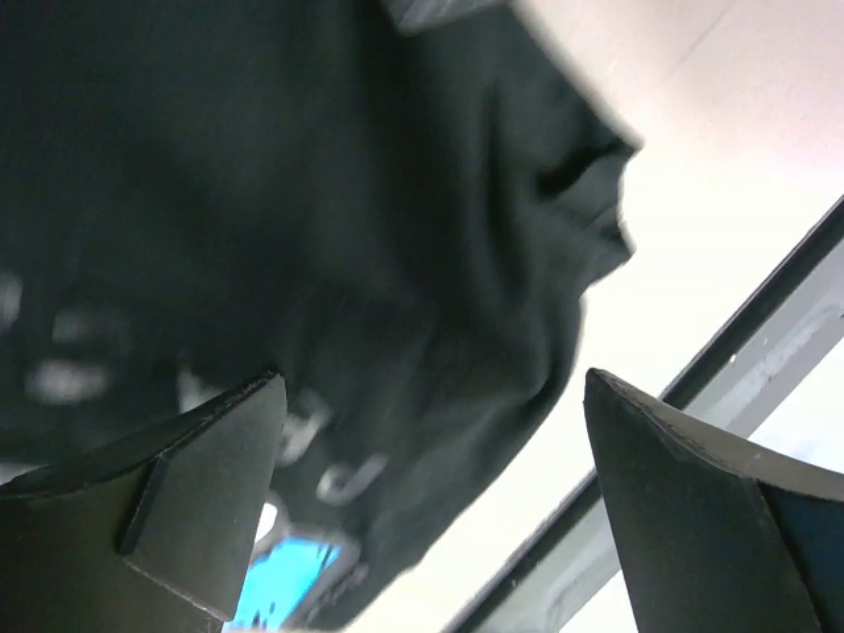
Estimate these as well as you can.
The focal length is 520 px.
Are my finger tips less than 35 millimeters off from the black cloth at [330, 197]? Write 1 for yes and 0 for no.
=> 0
